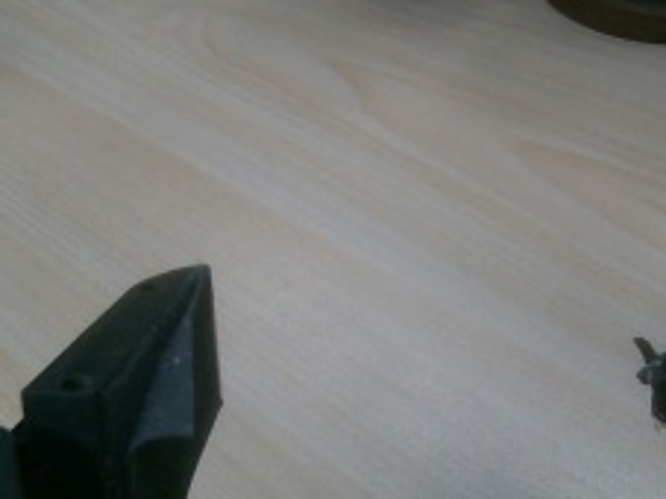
depth to the spot at (39, 368): 18.5 centimetres
the spot at (83, 400)-the spot at (286, 380) closer to camera: The spot at (83, 400)
the spot at (286, 380) distance from the spot at (83, 400): 10.5 centimetres
the spot at (426, 201) camera range: 19.7 centimetres
depth of the spot at (526, 212): 18.6 centimetres
